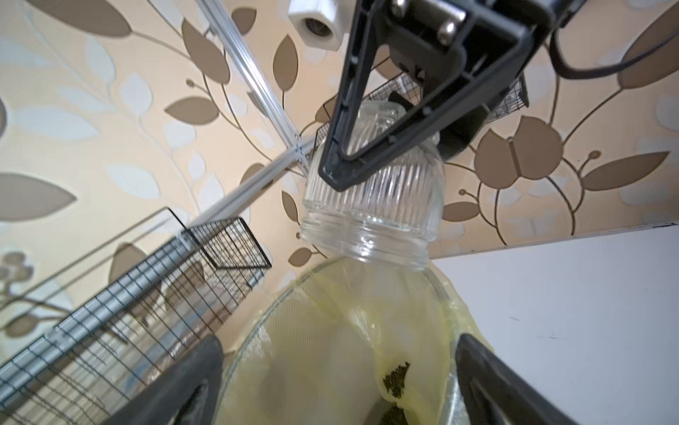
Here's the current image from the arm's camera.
- How far is the spot at pixel (251,118) from where the picture was taken? A rough figure will do.
- 24 in
- farther from camera: the spot at pixel (307,108) or the ribbed jar at (371,205)?
- the spot at pixel (307,108)
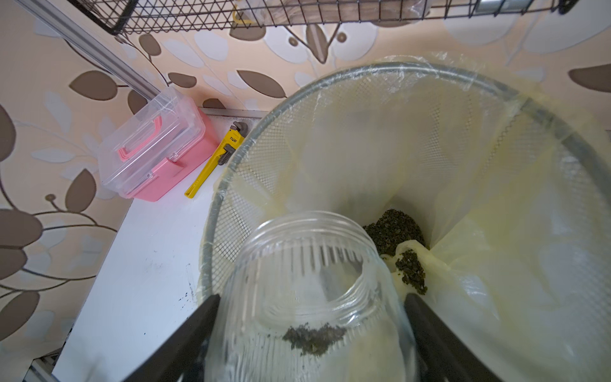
- How far is the spot at pixel (227,139) from where the picture was taken? A rough figure will do.
- 23 in
- farther from camera: the spot at pixel (429,32) or the lined bin at (255,172)?
- the spot at pixel (429,32)
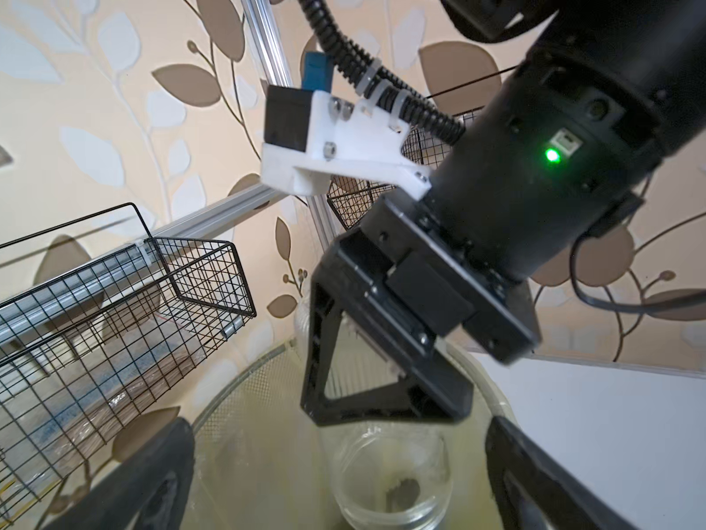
- How far is the spot at pixel (182,493) from where the picture was taken? A rough figure will do.
- 3 in
- farther from camera: the spot at pixel (466,206) or the spot at pixel (348,142)?
- the spot at pixel (348,142)
